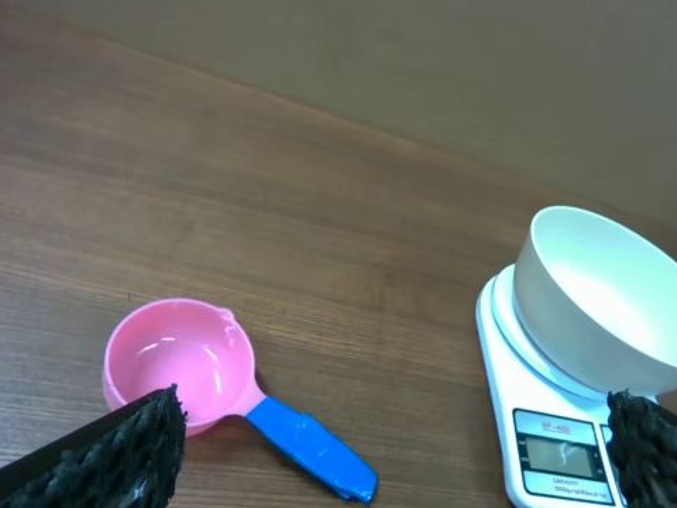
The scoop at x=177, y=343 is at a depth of 26.5 centimeters.
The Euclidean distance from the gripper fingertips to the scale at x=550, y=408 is 26.2 centimeters.
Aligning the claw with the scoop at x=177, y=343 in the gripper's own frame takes 13.3 centimeters left and 9.1 centimeters down.
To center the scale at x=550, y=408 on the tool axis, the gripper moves 10.3 centimeters right and 16.8 centimeters down.
